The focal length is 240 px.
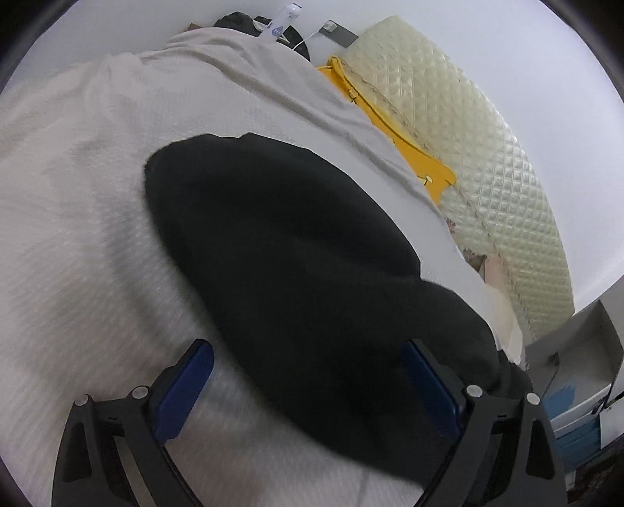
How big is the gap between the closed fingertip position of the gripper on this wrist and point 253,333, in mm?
34

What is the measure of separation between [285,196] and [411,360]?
0.339ft

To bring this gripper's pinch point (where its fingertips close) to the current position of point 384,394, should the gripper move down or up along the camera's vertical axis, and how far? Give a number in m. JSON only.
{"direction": "down", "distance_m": 0.030}

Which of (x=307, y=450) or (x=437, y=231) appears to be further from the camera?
(x=437, y=231)

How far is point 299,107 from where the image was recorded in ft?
1.100

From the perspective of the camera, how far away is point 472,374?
0.119 metres

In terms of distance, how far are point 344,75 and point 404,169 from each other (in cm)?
45.6

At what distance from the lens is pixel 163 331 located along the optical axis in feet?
0.308

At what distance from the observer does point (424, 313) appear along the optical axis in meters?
0.131

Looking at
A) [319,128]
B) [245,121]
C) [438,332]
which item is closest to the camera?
[438,332]

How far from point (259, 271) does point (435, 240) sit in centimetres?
43.9

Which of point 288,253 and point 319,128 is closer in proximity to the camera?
point 288,253

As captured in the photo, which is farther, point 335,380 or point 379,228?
point 379,228

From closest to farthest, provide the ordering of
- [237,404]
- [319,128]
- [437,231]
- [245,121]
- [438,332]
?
1. [237,404]
2. [438,332]
3. [245,121]
4. [319,128]
5. [437,231]

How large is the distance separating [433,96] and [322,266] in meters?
0.904

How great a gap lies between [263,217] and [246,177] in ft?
0.079

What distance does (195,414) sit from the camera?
0.086 m

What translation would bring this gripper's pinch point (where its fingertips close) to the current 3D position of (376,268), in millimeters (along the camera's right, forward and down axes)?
(39, 5, -37)

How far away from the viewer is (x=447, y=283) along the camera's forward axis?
0.379 meters

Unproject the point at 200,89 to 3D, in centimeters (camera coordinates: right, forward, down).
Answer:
(-12.5, 19.4, -21.0)

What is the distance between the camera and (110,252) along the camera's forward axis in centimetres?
8.9

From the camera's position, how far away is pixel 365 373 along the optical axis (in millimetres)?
113

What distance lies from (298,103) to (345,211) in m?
0.331

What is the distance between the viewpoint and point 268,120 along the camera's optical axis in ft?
0.826

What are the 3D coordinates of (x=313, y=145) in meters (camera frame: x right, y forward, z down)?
(0.006, 0.294, -0.171)

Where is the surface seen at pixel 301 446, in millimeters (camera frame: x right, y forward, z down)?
(-4, 104, 95)

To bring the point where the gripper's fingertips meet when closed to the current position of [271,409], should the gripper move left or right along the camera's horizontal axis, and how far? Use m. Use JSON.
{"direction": "left", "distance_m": 0.019}
